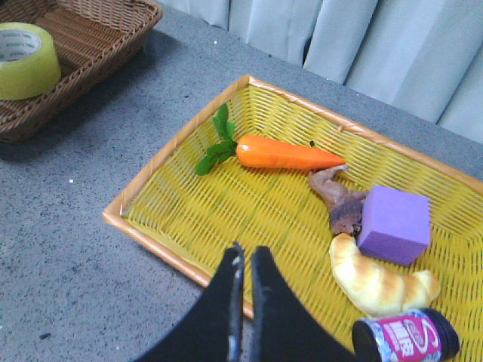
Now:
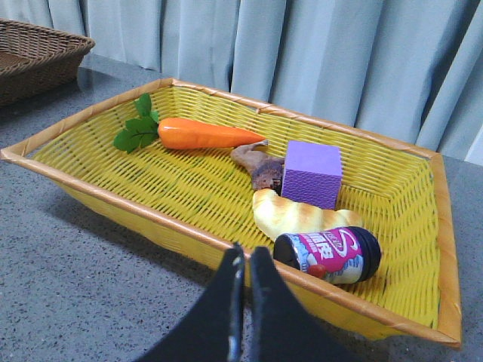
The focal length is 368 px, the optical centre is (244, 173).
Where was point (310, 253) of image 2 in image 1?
[393, 352]
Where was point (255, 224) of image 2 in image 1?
[332, 274]
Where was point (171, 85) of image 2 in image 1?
[248, 85]
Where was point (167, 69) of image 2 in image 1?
[235, 27]
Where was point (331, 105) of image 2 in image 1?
[418, 96]
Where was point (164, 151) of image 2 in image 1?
[240, 167]
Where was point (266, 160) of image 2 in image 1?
[346, 197]
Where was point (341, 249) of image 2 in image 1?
[422, 345]
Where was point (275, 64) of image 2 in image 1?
[360, 42]
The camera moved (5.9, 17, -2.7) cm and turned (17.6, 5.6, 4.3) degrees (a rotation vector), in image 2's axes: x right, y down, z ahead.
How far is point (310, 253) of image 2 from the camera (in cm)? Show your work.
Match in image 1: (393, 352)
Lens distortion: small
Without the rotation = (393, 352) rotated by (-17.6, -5.6, -4.3) degrees = (401, 496)
Parallax in y = 496 - 253 = 243 px
Pixels from centre = 496 - 173 = 323 px
Depth = (focal length · move down - pixels from centre · move ahead) / parallax = (368 · 17 - 323 · (-2.7)) / 243 = (6256 - (-872.1)) / 243 = 7128.1 / 243 = 29.3 cm
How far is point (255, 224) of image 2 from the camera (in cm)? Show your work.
Match in image 1: (332, 274)
Lens distortion: small
Without the rotation = (332, 274) rotated by (-17.6, -5.6, -4.3) degrees = (317, 401)
Parallax in y = 401 - 224 = 177 px
Pixels from centre = 401 - 173 = 228 px
Depth = (focal length · move down - pixels from centre · move ahead) / parallax = (368 · 17 - 228 · (-2.7)) / 177 = (6256 - (-615.6)) / 177 = 6871.6 / 177 = 38.8 cm
